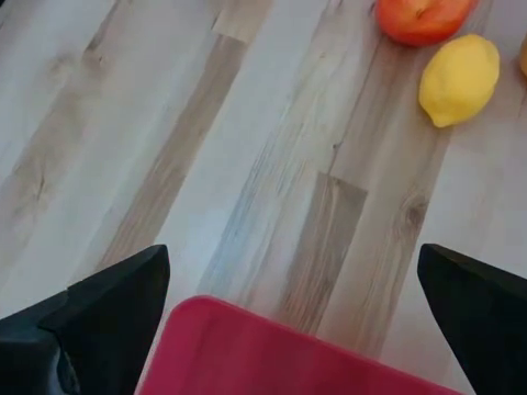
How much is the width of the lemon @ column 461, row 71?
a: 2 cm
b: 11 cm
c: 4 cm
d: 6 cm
d: 6 cm
